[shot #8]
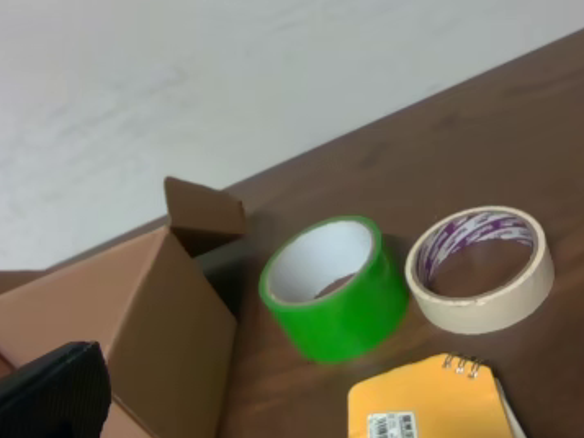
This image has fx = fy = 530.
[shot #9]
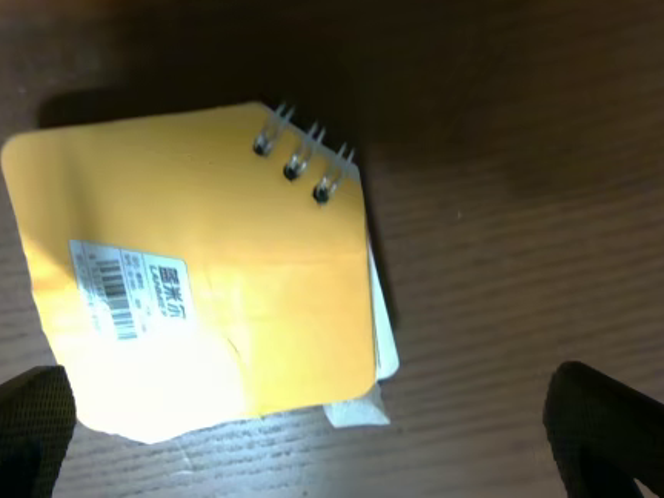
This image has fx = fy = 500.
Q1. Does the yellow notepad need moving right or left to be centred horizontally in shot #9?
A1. Right

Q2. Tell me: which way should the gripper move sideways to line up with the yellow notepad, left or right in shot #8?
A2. Right

